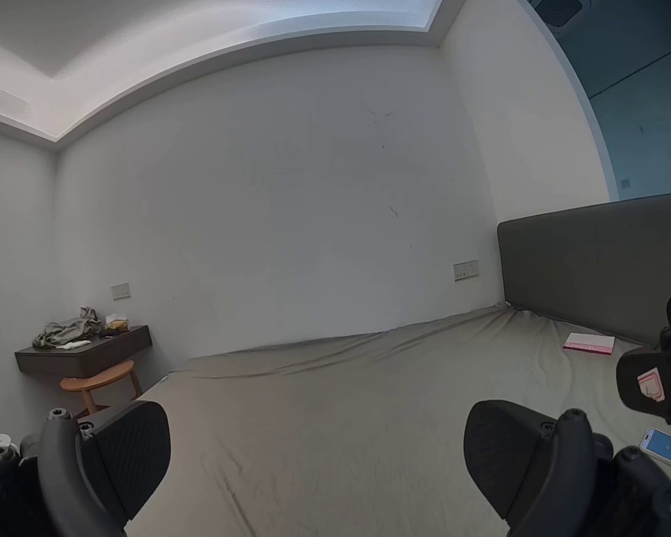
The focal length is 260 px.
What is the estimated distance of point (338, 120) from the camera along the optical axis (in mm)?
1393

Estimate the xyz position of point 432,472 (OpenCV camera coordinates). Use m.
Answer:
(0.211, 0.421, 0.413)

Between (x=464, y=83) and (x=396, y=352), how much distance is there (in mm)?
1725

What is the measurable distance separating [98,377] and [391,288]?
1617 mm

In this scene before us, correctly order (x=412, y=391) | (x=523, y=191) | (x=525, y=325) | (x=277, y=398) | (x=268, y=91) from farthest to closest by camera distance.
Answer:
1. (x=268, y=91)
2. (x=523, y=191)
3. (x=525, y=325)
4. (x=277, y=398)
5. (x=412, y=391)

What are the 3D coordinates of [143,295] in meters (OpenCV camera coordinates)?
(-1.227, 0.168, 1.374)

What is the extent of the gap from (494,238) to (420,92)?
1046mm

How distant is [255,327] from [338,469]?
1056 mm

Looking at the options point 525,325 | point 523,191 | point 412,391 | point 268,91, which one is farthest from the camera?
point 268,91

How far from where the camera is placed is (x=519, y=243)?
1.21 metres

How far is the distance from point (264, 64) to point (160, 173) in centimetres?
98.8

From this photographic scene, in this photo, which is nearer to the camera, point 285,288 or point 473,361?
point 473,361

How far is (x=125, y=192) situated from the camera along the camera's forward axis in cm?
134.0

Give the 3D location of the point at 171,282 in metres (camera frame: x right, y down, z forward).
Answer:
(-0.991, 0.079, 1.382)

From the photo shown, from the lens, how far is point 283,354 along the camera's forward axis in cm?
128.4

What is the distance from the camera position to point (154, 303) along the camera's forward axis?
4.526ft

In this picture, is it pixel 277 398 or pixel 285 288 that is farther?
pixel 285 288

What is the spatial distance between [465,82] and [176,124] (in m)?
1.92

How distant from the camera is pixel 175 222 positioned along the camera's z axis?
1.37 meters

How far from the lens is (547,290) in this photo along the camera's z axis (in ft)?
3.36

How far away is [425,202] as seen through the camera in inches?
56.36

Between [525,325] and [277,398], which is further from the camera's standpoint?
[525,325]

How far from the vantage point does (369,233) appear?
142.4cm
